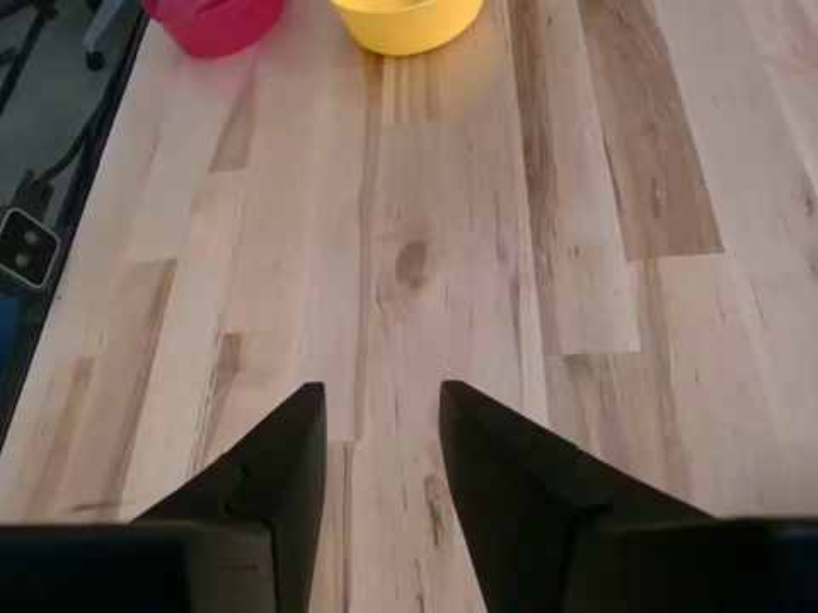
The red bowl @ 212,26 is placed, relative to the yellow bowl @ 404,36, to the left in this shot.
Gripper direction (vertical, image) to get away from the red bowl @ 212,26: down.
